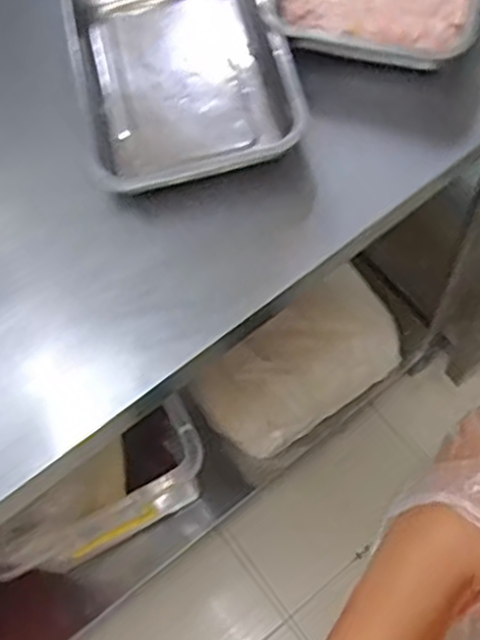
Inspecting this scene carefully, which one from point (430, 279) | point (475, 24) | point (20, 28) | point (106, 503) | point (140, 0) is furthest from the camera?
point (430, 279)

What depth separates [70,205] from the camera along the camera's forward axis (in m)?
1.08

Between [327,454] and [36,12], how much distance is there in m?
0.96

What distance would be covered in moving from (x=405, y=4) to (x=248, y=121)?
196 millimetres

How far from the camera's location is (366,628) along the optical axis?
0.936 feet

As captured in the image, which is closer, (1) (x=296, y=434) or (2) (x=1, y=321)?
(2) (x=1, y=321)

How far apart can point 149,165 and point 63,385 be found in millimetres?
450

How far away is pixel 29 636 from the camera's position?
4.188 feet

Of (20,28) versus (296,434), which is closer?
(20,28)

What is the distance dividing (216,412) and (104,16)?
0.66 meters

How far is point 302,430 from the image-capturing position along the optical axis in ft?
4.07

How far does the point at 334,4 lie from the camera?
715mm

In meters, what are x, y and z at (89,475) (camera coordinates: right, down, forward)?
(-0.233, 0.241, 1.108)

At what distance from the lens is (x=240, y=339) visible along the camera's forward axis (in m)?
1.14

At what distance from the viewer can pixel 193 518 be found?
1341 mm

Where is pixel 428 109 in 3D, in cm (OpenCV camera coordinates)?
(19.6, -21.9, 73.1)

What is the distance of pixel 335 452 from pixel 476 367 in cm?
33.2

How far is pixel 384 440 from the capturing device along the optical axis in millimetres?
1470

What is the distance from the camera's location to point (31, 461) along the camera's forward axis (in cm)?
97.3

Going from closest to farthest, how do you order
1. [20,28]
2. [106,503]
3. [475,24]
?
1. [475,24]
2. [20,28]
3. [106,503]

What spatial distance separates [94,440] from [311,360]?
367 millimetres

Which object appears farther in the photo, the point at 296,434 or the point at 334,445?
the point at 334,445

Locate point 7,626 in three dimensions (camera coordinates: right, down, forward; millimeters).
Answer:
(-404, 534, 1252)
